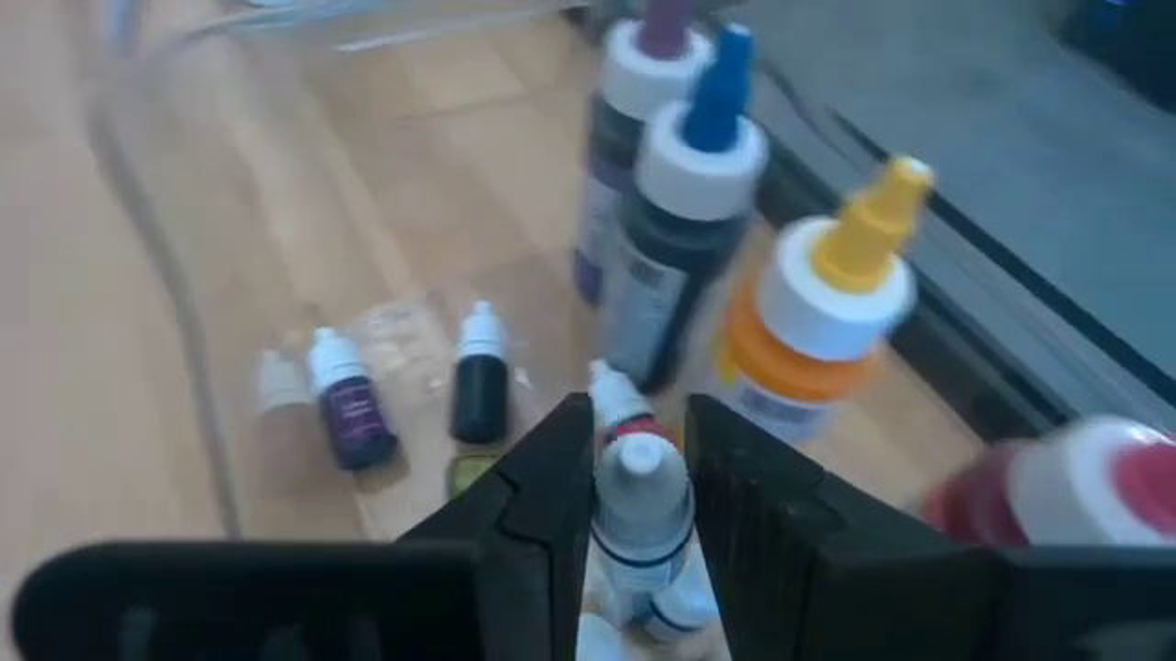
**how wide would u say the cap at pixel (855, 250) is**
1.2 cm

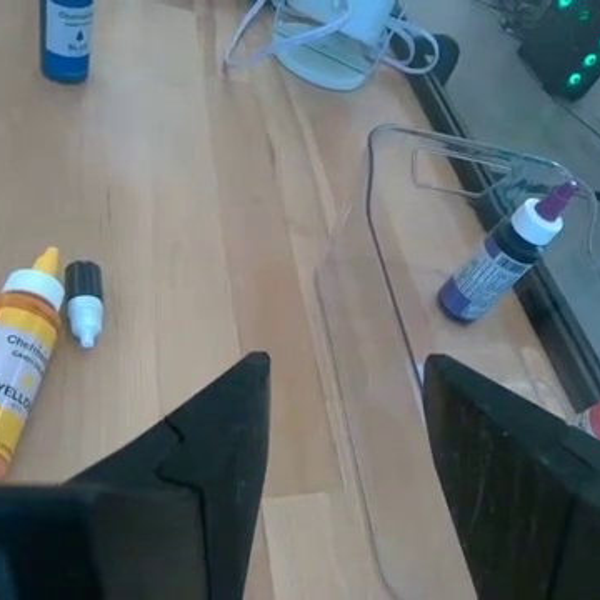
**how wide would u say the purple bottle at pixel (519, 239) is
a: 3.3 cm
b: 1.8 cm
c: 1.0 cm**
a

